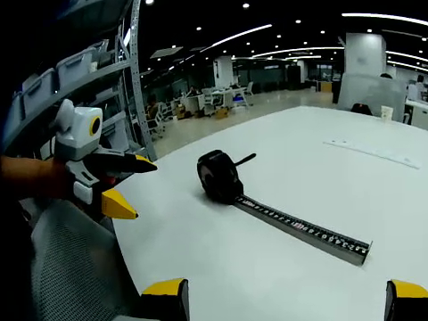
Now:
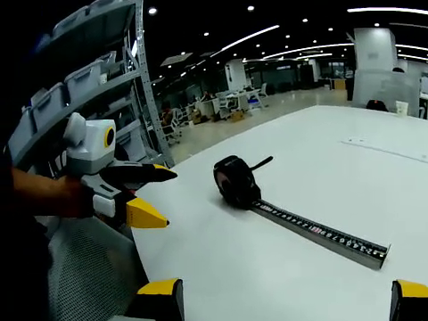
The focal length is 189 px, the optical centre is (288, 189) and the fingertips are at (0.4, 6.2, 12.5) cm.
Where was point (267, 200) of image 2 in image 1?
[250, 195]
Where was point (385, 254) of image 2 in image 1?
[367, 250]
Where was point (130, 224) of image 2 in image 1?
[106, 213]
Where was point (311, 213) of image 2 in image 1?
[293, 210]
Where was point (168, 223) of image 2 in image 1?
[137, 215]
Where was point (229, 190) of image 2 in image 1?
[212, 184]
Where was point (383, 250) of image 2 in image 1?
[365, 247]
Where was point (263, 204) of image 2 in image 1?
[245, 199]
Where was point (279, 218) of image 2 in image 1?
[261, 213]
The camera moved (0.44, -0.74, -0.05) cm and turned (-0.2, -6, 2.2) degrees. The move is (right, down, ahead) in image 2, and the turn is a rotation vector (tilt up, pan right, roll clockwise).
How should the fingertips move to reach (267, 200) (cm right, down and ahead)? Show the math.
Same point in image 1: (250, 195)
Lens distortion: small
With the camera's turn undone = (250, 195) rotated by (0.2, 6, -2.2) degrees = (270, 195)
Disparity in y = 195 - 200 = -5 px, too small to triangulate
Estimated depth ≈ 34.3 cm
Right of the camera = (x - centre x) * depth / focal length = (267 - 288) * 34.3 / 189 = -3.8 cm
Down from the camera = (y - centre y) * depth / focal length = (200 - 189) * 34.3 / 189 = 2.0 cm
From the fingertips = (right, down, depth) - fingertips = (-3.8, 2.0, 34.3) - (0.4, 6.2, 12.5) = (-4.2, -4.2, 21.8) cm
Is that point where the fingertips would close? no
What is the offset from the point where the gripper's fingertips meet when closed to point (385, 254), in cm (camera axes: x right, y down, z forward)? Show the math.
Same point in image 1: (367, 250)
Lens distortion: too large to triangulate
Estimated depth ≈ 19.6 cm
Right of the camera ≈ 11.7 cm
Down from the camera ≈ 7.8 cm
From the fingertips = (right, down, depth) - fingertips = (11.7, 7.8, 19.6) - (0.4, 6.2, 12.5) = (11.3, 1.6, 7.1) cm
Is that point where the fingertips would close? no
